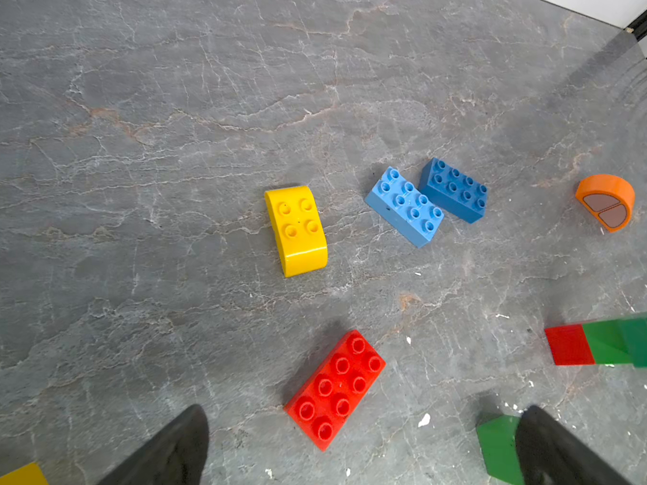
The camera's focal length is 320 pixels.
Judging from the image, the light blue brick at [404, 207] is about 64 millimeters long.
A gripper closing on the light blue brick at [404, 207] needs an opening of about 36 millimeters.
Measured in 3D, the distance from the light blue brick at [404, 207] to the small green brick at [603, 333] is 186 millimeters.
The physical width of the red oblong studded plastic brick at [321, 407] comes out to 33 millimeters.
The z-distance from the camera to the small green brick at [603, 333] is 258 millimeters.
